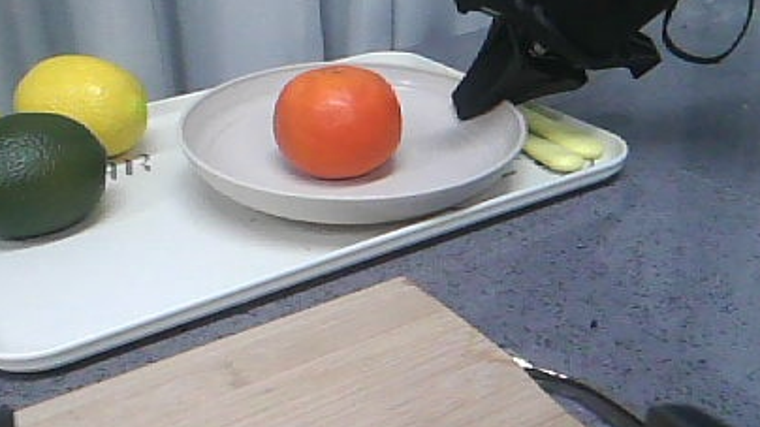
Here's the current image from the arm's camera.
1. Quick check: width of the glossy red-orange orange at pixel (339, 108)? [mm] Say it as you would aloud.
sixty-nine millimetres
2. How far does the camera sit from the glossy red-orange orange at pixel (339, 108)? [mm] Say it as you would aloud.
four hundred eighty-four millimetres
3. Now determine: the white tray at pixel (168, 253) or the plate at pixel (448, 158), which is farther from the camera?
the plate
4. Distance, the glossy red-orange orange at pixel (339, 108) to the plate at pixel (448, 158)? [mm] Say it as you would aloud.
ninety-seven millimetres
